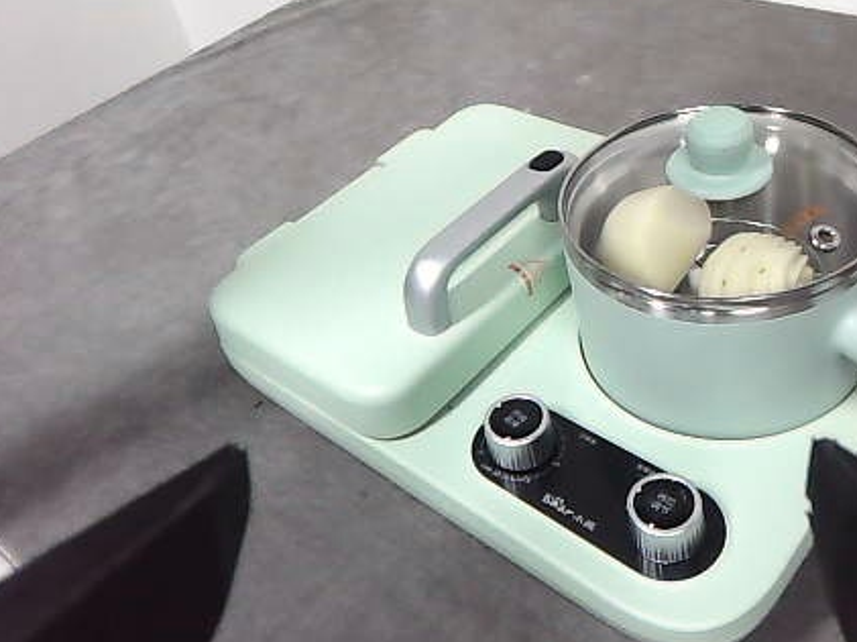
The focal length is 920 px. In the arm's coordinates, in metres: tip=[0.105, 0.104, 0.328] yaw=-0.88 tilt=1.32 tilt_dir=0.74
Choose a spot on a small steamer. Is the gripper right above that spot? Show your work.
Small steamer: at (723, 345)
Where the gripper would land: below the picture
Error right in the picture ≈ 0.053 m
Error up in the picture ≈ 0.220 m
Picture right, in the arm's axes = (cos(yaw), sin(yaw)) = (cos(-0.88), sin(-0.88)) = (0.637, -0.771)
Picture up, in the arm's axes = (-sin(yaw), cos(yaw)) = (0.771, 0.637)
Move = error right * picture right + error up * picture up = 0.053 * (0.637, -0.771) + 0.220 * (0.771, 0.637) = (0.203, 0.099) m
Goal = tip + move = (0.105, 0.104) + (0.203, 0.099) = (0.308, 0.203) m
Length of the move = sqrt(0.203^2 + 0.099^2) = 0.226 m
Lined up (within 0.02 m)? 0.226 >= 0.02, so no
